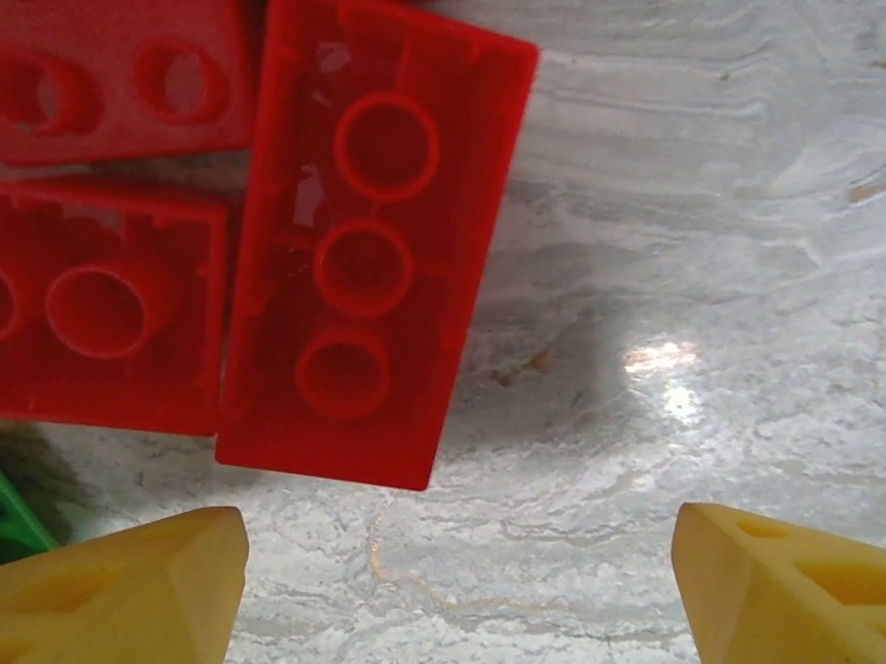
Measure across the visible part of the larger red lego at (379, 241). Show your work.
True span ≈ 3.1 cm
Endpoints: (246, 224), (485, 256)
Span in pixels = sqrt((485 - 246)^2 + (256 - 224)^2) = 241 px
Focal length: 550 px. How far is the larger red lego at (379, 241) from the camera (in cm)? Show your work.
Depth = focal length * true span / span in pixels = 550 * 3.1 / 241 = 7.1 cm
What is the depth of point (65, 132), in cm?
6.5
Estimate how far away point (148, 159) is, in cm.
8.4
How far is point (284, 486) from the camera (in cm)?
10.7
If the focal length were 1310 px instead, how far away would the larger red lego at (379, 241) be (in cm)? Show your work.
Depth = focal length * true span / span in pixels = 1310 * 3.1 / 241 = 16.9 cm
